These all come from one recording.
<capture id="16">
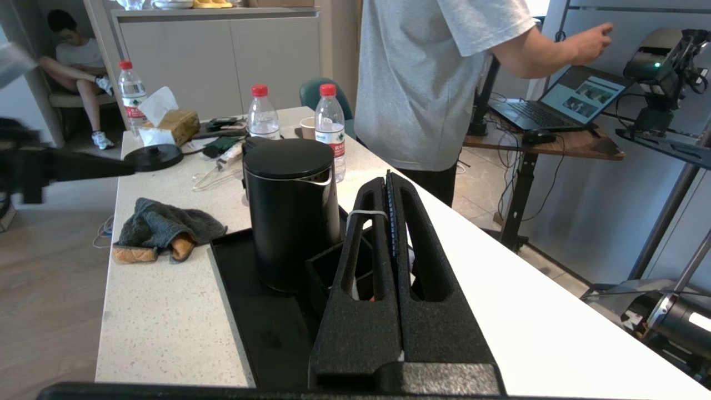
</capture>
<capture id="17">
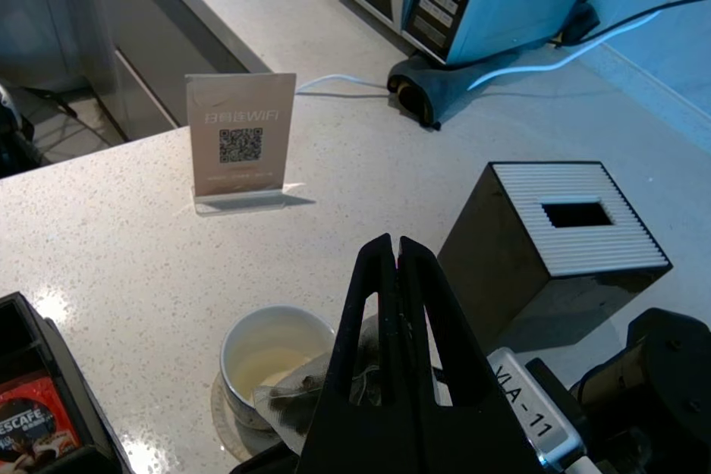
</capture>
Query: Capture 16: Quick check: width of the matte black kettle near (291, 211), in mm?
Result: My estimate is 118 millimetres.
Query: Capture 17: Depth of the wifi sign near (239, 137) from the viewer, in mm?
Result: Its depth is about 498 millimetres.
